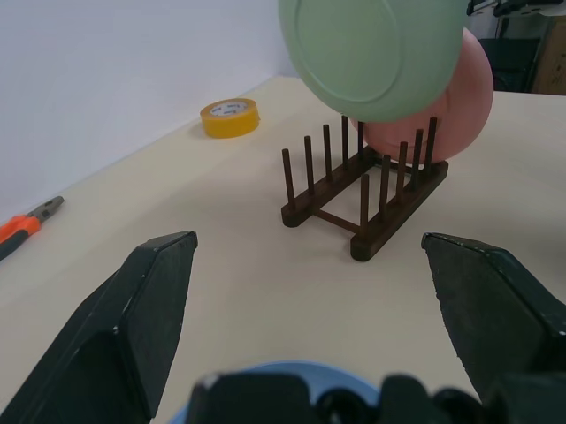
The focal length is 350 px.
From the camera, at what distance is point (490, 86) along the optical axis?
0.345 m

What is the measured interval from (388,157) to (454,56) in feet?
0.323

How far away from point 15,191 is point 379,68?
1.676 feet

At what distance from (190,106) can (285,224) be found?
1.365 feet

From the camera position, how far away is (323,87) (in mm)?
336

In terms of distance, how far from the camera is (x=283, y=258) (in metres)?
0.355

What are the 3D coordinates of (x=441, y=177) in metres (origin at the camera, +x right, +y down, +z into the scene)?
(0.195, -0.046, 0.428)

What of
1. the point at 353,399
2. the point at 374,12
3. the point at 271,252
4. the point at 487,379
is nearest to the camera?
the point at 353,399

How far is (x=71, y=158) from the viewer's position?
537 mm

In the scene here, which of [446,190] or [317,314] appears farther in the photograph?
[446,190]

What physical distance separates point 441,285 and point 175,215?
1.284ft

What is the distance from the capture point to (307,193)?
16.11 inches

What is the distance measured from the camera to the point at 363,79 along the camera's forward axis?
0.995 feet

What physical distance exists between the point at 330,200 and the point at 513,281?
35.8 centimetres

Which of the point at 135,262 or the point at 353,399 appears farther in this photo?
the point at 135,262

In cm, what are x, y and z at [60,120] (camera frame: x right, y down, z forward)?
(-33.2, -14.0, 51.1)

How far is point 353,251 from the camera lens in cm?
33.9

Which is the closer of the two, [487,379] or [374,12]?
[487,379]

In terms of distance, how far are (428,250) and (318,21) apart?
0.845 feet

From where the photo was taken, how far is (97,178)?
1.808 ft

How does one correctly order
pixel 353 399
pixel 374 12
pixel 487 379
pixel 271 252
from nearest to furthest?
pixel 353 399
pixel 487 379
pixel 374 12
pixel 271 252

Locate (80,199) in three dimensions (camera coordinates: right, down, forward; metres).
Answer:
(-0.297, -0.022, 0.505)

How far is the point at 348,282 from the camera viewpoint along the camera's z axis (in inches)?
12.66
